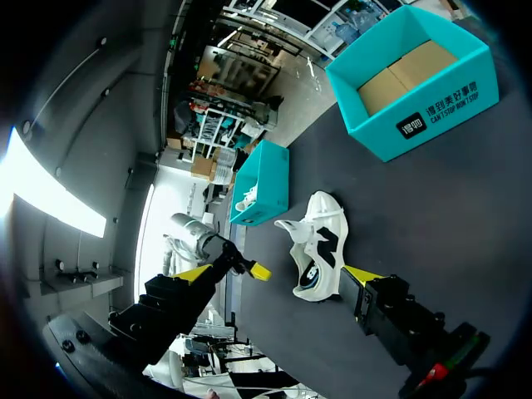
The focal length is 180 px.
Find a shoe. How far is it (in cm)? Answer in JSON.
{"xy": [318, 236], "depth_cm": 39.3}
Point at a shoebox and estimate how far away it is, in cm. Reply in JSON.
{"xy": [264, 169], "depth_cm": 67.5}
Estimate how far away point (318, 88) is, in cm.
218.1
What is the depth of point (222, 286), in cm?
139.8
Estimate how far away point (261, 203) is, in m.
0.633
